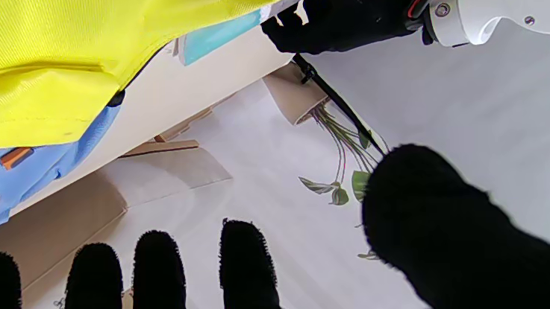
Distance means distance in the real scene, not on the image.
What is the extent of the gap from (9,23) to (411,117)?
1.031m

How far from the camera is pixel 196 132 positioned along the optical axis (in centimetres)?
84.5

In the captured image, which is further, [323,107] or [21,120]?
[323,107]

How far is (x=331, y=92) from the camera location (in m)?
1.080

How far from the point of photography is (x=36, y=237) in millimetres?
515

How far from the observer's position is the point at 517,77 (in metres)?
0.982

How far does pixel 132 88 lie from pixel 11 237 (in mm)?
299

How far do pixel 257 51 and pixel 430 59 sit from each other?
543 millimetres

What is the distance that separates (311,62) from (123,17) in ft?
3.172

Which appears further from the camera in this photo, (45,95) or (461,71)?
(461,71)

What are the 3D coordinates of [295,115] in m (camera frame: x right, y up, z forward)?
(0.042, 0.092, 1.019)

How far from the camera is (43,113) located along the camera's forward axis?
0.205 m

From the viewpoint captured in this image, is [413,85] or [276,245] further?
[413,85]

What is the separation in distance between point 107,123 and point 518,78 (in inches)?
36.44

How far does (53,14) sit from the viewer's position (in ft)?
0.522

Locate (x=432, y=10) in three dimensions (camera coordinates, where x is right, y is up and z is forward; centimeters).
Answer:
(13.6, 12.7, 40.6)

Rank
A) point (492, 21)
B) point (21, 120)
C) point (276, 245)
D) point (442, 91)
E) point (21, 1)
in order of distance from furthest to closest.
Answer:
point (442, 91) → point (276, 245) → point (492, 21) → point (21, 120) → point (21, 1)

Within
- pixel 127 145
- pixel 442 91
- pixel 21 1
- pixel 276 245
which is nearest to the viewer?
pixel 21 1

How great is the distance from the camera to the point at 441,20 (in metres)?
0.406

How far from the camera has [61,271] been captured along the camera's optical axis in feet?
1.669

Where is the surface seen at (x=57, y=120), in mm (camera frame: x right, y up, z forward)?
(-129, 21, 225)

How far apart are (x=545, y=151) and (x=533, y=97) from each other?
0.403ft

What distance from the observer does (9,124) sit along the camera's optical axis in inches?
7.30
